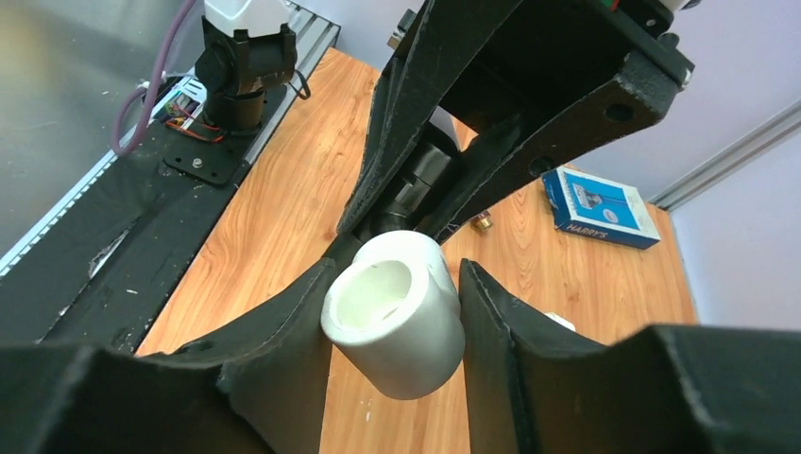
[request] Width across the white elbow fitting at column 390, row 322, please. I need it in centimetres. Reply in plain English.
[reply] The width across the white elbow fitting at column 390, row 322 works out to 4.4 centimetres.
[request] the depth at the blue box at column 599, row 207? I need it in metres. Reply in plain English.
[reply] The blue box at column 599, row 207 appears at a camera distance of 0.651 metres.
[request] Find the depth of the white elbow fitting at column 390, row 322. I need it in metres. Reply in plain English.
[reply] The estimated depth of the white elbow fitting at column 390, row 322 from the camera is 0.105 metres.
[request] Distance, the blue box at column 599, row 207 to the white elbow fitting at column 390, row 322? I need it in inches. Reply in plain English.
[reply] The Euclidean distance from the blue box at column 599, row 207 to the white elbow fitting at column 390, row 322 measures 25.2 inches.
